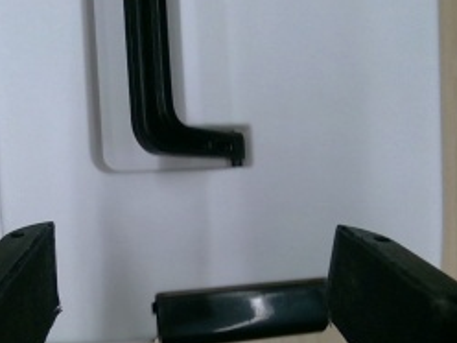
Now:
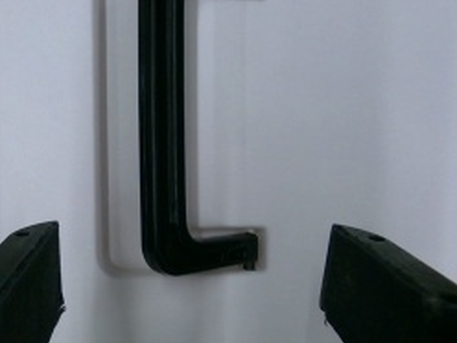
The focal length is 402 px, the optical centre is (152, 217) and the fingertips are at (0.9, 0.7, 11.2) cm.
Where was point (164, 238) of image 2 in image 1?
[154, 123]
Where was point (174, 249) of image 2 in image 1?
[164, 130]
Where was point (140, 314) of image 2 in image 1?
[134, 210]
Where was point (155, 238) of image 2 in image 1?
[145, 124]
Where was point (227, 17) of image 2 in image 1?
out of view
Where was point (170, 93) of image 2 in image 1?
out of view
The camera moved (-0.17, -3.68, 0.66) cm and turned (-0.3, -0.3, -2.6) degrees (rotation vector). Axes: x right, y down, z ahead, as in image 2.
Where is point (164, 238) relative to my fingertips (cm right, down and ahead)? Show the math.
Match in image 1: (154, 123)
Lens distortion: small
Without the rotation = (154, 123) rotated by (0.3, 0.3, 2.6) degrees = (160, 121)
Shift in y = 121 - 238 = -117 px
Pixels from centre = 121 - 217 = -96 px
Depth = (focal length * move down - pixels from centre * move ahead) / shift = (402 * (-3.68) - (-96) * 0.66) / (-117) = (-1479.36 - (-63.36)) / (-117) = -1416 / (-117) = 12.1 cm
Right of the camera = (x - centre x) * depth / focal length = (164 - 152) * 12.1 / 402 = 0.4 cm
Down from the camera = (y - centre y) * depth / focal length = (238 - 217) * 12.1 / 402 = 0.6 cm
Offset = (right, down, depth) - fingertips = (0.4, 0.6, 12.1) - (0.9, 0.7, 11.2) = (-0.5, -0.1, 0.9) cm
Is that point where the fingertips would close? maybe
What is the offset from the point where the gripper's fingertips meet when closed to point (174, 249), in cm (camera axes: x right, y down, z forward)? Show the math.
Match in image 1: (164, 130)
Lens distortion: small
Without the rotation = (164, 130) rotated by (0.3, 0.3, 2.6) degrees = (170, 128)
Shift in y = 128 - 249 = -121 px
Pixels from centre = 128 - 217 = -89 px
Depth = (focal length * move down - pixels from centre * move ahead) / shift = (402 * (-3.68) - (-89) * 0.66) / (-121) = (-1479.36 - (-58.74)) / (-121) = -1420.62 / (-121) = 11.7 cm
Right of the camera = (x - centre x) * depth / focal length = (174 - 152) * 11.7 / 402 = 0.6 cm
Down from the camera = (y - centre y) * depth / focal length = (249 - 217) * 11.7 / 402 = 0.9 cm
Offset = (right, down, depth) - fingertips = (0.6, 0.9, 11.7) - (0.9, 0.7, 11.2) = (-0.3, 0.2, 0.5) cm
Is that point where the fingertips would close? yes
